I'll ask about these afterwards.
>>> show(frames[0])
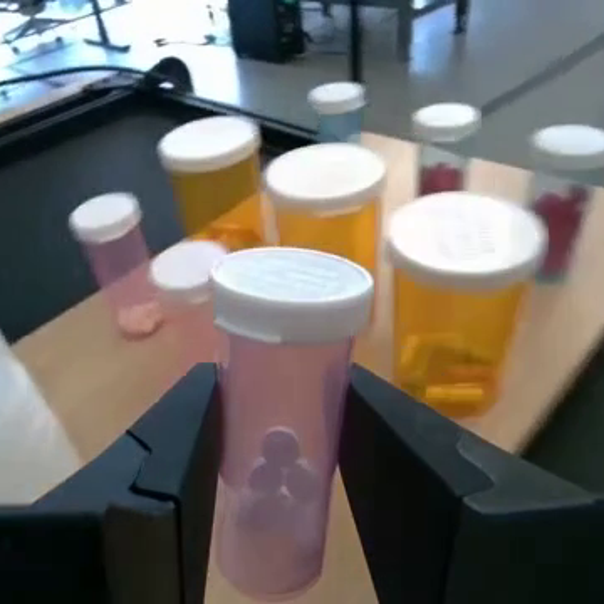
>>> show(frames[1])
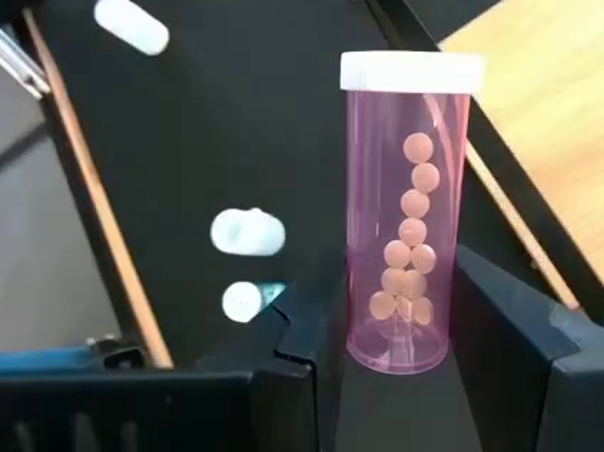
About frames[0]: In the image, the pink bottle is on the left.
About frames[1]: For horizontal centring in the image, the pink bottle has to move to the left.
